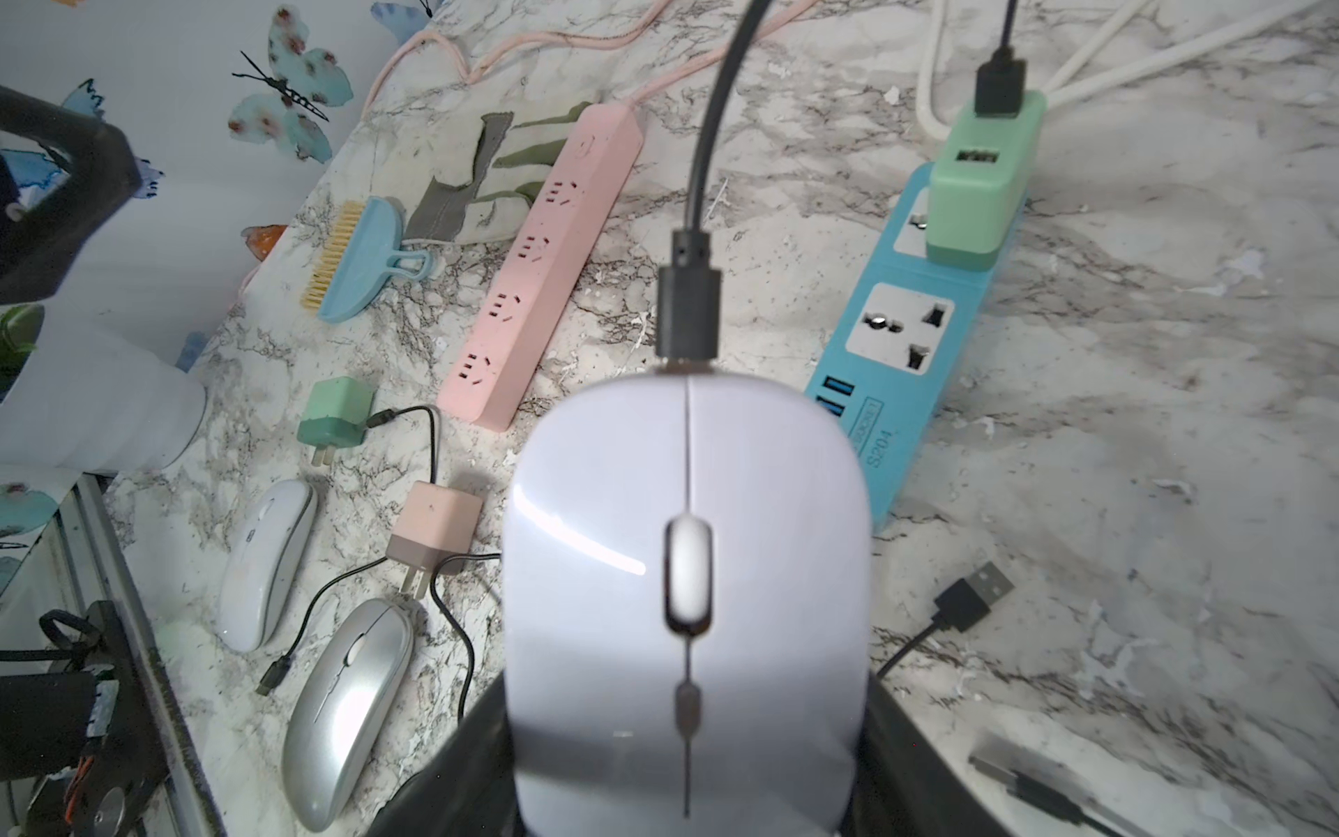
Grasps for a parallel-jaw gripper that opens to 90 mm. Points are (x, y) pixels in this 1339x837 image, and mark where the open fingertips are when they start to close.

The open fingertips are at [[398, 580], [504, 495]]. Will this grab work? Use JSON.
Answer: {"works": false, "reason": "blocked"}

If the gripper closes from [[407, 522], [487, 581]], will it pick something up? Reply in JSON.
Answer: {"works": true}

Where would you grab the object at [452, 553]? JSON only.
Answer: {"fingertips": [[434, 621], [466, 464]]}

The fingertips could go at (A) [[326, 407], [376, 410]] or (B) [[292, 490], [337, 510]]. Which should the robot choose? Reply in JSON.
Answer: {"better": "A", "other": "misses"}

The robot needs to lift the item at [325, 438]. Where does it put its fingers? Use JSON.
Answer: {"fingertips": [[325, 487], [363, 369]]}

